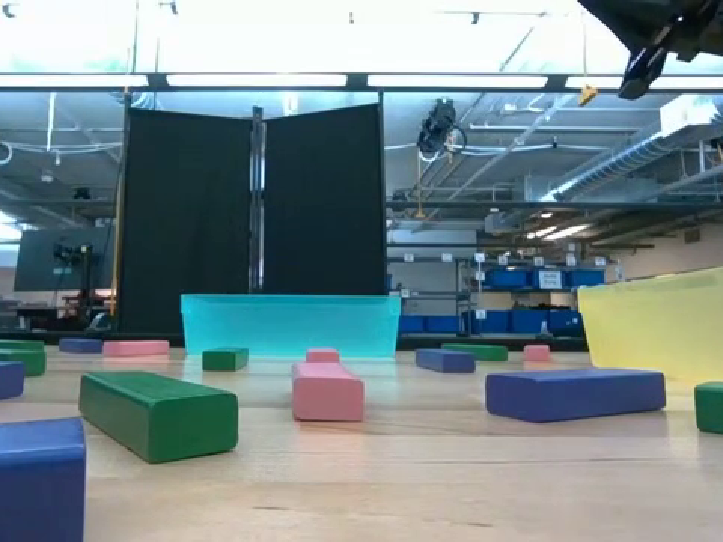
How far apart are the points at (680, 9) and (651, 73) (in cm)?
7.8
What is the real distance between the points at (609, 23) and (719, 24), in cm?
7.1
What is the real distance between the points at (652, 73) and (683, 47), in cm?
3.8
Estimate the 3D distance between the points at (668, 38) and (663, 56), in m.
0.032
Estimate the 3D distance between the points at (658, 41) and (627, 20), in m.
0.042
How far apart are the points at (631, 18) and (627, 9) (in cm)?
1.9
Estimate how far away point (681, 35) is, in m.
0.382
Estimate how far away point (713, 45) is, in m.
0.361
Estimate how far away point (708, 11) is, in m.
0.362
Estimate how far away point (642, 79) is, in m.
0.417
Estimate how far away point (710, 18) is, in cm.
34.4
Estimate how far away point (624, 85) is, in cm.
43.2
